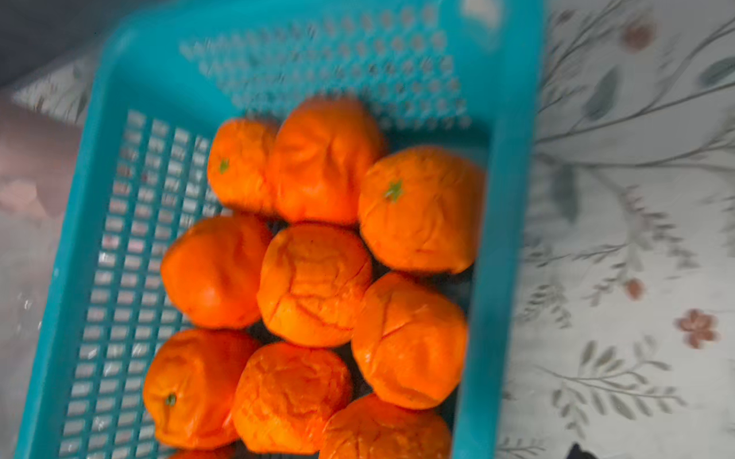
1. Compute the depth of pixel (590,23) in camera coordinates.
About 22.8cm
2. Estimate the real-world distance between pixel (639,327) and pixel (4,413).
About 62.2cm
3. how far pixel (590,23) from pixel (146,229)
About 31.6cm
